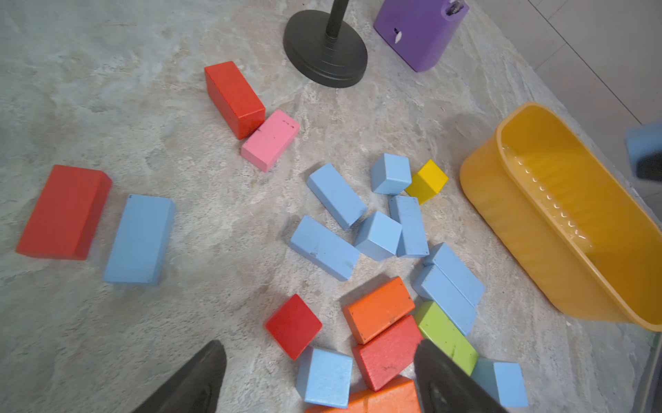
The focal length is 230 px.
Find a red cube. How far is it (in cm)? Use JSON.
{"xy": [293, 326], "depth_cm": 15.5}
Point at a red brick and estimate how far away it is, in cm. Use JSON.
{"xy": [64, 210], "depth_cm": 15.2}
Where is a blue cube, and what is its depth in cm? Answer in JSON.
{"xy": [324, 376], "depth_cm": 15.2}
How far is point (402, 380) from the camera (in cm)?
18.3
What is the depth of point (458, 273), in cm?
22.6
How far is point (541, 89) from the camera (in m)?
0.445
